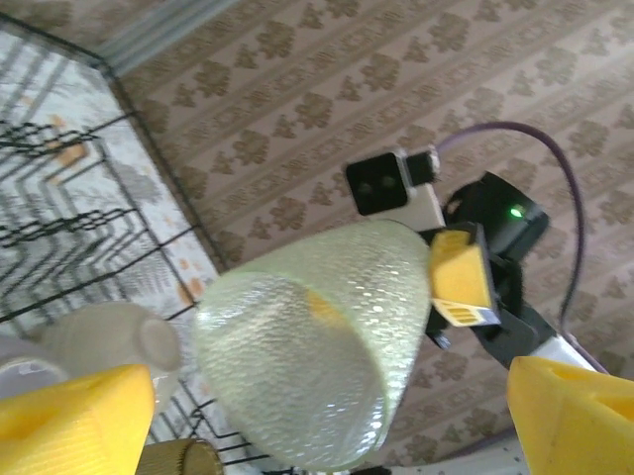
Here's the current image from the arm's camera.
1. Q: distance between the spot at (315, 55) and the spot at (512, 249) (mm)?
521
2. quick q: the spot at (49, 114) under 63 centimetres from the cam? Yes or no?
Yes.
